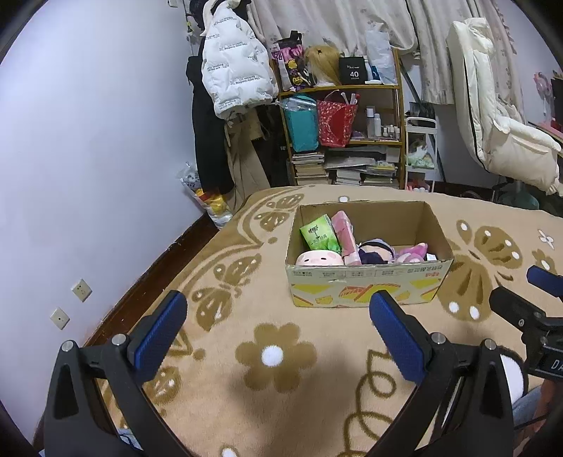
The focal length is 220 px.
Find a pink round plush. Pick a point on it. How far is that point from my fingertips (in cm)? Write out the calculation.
Where the fingertips would meet: pixel (277, 286), depth ≈ 13.1 cm
Pink round plush: pixel (311, 257), depth ≈ 31.7 cm
Forward = object depth - fingertip depth = 31.7 - 13.1 = 18.6 cm
Right of the fingertips ≈ 5.0 cm
Down from the fingertips ≈ 0.7 cm
Total distance = √(forward² + right² + down²) = √(18.6² + 5.0² + 0.7²) = 19.3 cm
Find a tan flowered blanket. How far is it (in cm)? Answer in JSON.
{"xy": [257, 375], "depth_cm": 25.8}
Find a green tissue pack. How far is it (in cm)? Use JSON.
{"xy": [319, 235], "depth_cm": 37.3}
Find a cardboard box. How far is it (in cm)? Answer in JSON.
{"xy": [405, 224], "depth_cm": 36.5}
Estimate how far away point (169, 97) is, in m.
1.028
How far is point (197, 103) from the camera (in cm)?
98.8
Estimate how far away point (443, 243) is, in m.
0.260
